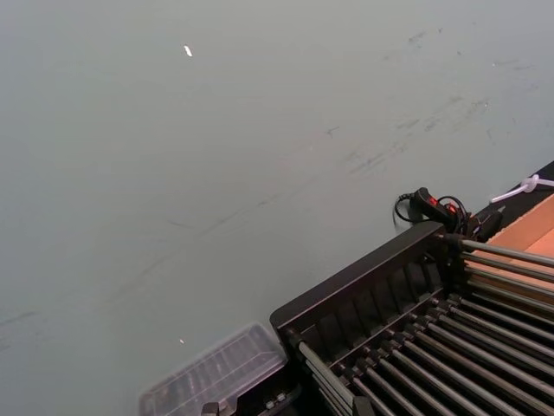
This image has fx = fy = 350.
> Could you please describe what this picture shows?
The picture shows a scuffed, pale grey-green surface with a black rack-like object with metal rods, a translucent plastic case, a black cable and part of an orange-brown item near the lower right.
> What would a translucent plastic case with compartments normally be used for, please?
It is normally used for storing and sorting small items.
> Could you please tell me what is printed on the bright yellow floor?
The floor is actually a plain pale grey-green with some dark scuff marks, and no print is visible on it.
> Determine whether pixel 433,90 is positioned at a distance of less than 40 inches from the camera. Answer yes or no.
Yes.
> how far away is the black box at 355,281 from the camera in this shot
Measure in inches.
Approximately 15 inches.
